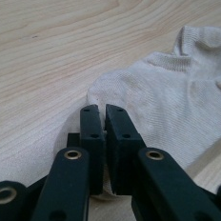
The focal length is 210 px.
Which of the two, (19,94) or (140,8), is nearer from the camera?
(19,94)

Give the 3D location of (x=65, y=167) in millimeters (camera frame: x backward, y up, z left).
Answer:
(-61, -17, 14)

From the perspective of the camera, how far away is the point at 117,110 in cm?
9.4

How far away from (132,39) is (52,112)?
0.424ft

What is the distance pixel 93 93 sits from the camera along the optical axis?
11.7cm

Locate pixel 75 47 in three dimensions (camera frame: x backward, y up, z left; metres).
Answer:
(-0.198, 0.061, 0.034)

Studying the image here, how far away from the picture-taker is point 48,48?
18.7 cm

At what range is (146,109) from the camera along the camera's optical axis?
0.392 feet

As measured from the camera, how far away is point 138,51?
216 millimetres

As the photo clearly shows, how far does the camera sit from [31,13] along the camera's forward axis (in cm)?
21.6

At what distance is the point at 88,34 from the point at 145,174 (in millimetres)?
183

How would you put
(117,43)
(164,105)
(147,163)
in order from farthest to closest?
(117,43), (164,105), (147,163)

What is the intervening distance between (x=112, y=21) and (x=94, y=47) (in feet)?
0.189

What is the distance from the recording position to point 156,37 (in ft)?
0.788

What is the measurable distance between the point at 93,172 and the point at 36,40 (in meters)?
0.160

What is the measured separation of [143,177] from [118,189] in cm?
1.6

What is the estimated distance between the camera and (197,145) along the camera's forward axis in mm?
140

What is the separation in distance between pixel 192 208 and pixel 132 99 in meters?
0.076

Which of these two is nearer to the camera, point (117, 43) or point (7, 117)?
point (7, 117)

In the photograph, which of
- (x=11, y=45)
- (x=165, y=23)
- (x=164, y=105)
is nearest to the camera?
(x=164, y=105)

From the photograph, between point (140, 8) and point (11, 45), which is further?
point (140, 8)

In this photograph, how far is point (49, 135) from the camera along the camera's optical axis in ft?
0.443

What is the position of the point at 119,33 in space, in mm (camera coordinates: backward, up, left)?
(-229, 84, -9)
